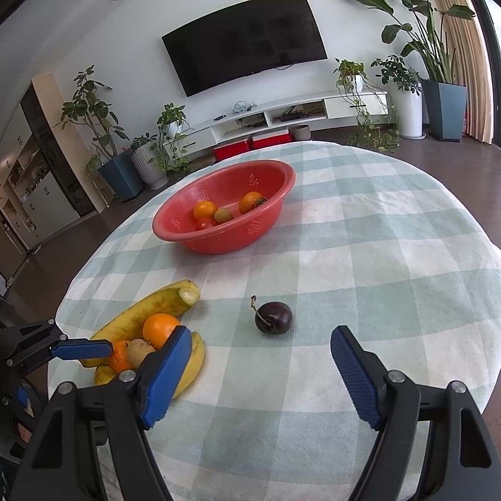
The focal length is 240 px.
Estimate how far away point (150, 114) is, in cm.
185.1
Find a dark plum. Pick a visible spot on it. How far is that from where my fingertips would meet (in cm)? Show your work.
Where the fingertips would meet: at (261, 332), depth ≈ 12.9 cm
Dark plum: at (273, 316), depth ≈ 17.7 cm
Forward = object depth - fingertip depth = 17.7 - 12.9 = 4.8 cm
Right of the fingertips ≈ 0.9 cm
Down from the fingertips ≈ 0.1 cm
Distance = √(forward² + right² + down²) = √(4.8² + 0.9² + 0.1²) = 4.9 cm
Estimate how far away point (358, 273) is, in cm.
20.2
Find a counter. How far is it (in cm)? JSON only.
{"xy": [393, 251], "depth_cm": 20.5}
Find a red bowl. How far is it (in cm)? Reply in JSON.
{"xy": [220, 239], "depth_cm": 24.1}
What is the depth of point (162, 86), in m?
1.638
